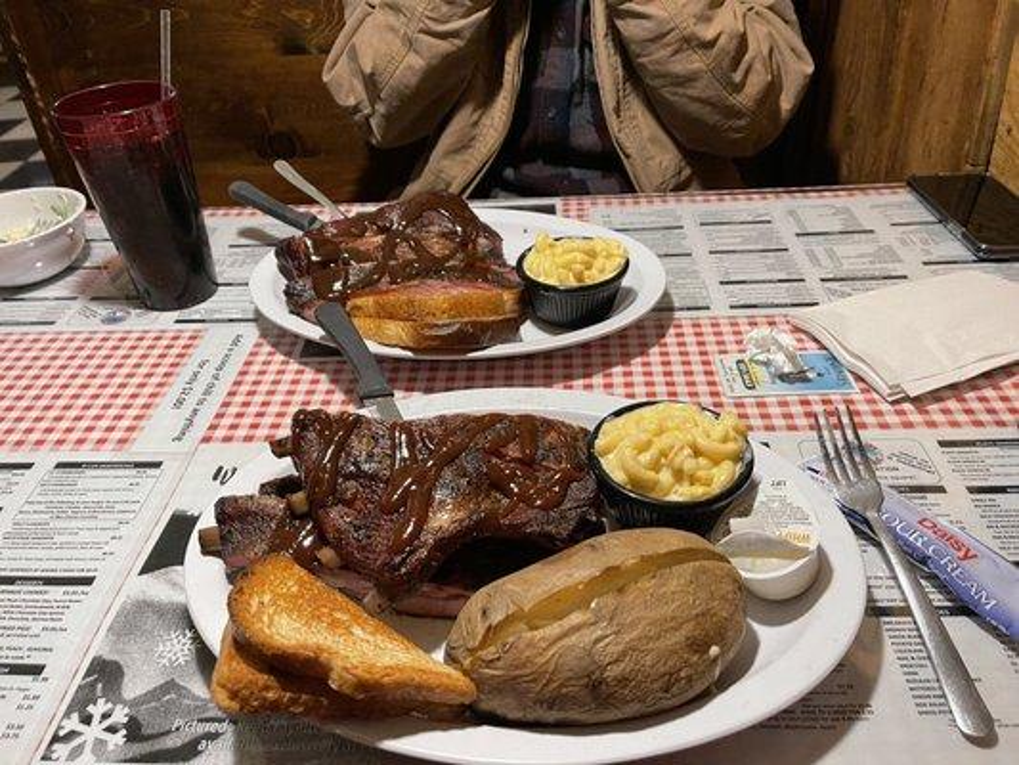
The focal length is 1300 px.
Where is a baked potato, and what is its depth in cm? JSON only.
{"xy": [603, 628], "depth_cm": 51.4}
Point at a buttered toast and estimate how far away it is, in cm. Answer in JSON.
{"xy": [335, 641], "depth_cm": 52.7}
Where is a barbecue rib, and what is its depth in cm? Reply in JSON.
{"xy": [415, 498], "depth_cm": 59.3}
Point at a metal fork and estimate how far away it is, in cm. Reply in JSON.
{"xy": [926, 618], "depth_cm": 57.6}
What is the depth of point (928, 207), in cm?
94.4
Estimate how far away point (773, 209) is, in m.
0.96
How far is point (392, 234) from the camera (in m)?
0.85
